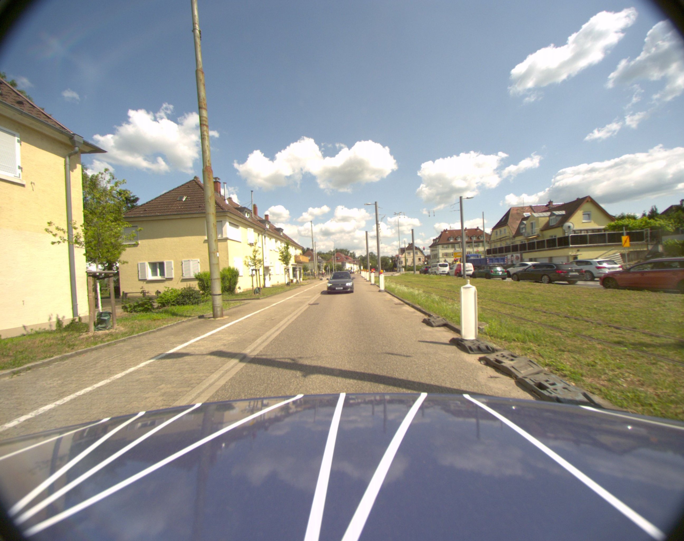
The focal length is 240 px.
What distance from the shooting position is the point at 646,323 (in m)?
6.45

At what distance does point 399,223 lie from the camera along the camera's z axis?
56.0 metres

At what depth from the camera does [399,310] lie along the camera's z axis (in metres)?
9.61

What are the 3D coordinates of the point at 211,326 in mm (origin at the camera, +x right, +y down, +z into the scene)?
(-4259, 1707, 7737)

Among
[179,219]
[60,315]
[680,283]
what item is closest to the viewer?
[60,315]

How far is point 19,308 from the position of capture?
6.82 meters

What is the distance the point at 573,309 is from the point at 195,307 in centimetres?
1558

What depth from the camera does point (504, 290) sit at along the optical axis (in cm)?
1531

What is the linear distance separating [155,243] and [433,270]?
115 ft

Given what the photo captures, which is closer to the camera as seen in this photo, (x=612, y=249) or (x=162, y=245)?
(x=162, y=245)

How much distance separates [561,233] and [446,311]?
38615 millimetres

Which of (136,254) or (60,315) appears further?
(136,254)

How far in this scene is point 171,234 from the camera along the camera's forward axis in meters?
18.6

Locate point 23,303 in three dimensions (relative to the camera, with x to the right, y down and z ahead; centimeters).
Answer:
(-921, 86, 691)

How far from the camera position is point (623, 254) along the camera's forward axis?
82.5 ft

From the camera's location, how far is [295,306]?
38.7 feet

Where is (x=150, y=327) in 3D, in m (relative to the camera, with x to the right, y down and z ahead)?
(-6.37, 1.78, 7.92)

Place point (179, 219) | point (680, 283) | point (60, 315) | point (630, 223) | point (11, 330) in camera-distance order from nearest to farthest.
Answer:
point (11, 330) → point (60, 315) → point (680, 283) → point (179, 219) → point (630, 223)

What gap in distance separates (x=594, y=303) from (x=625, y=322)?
3656mm

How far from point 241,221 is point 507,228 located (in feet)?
162

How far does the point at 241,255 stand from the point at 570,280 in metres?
23.7

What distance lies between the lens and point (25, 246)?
276 inches

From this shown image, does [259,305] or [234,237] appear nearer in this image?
[259,305]
